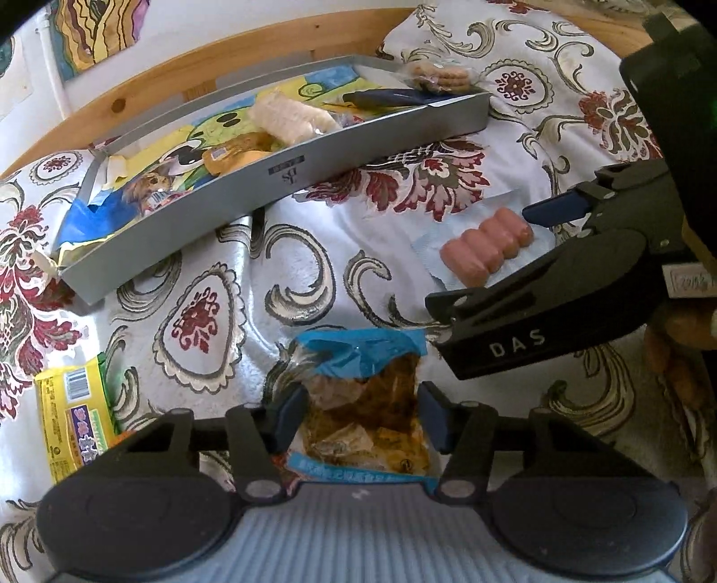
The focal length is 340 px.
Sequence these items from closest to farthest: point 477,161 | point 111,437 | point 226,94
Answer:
point 111,437 → point 477,161 → point 226,94

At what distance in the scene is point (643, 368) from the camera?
12.0cm

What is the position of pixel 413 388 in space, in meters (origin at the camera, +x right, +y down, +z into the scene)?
(0.026, 0.038, 0.161)

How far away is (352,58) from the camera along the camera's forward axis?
0.351 metres

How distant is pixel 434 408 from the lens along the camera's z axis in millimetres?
105

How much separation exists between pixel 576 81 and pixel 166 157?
0.412 metres

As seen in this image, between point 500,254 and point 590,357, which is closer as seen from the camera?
point 590,357

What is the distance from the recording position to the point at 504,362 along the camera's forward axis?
4.32 inches

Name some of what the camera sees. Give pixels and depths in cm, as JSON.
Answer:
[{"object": "blue-topped snack pouch", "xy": [365, 404], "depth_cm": 14.3}]

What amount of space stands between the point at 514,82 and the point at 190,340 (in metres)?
0.359

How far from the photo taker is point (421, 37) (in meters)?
0.279

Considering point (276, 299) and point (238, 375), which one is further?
point (276, 299)

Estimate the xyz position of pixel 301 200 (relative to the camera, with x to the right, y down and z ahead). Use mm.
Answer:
(-39, -71, 204)

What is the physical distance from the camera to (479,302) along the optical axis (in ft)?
0.421

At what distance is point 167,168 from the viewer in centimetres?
25.6

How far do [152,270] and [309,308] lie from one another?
136mm

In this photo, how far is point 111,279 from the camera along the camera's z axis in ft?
0.570

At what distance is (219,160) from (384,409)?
22.8 cm
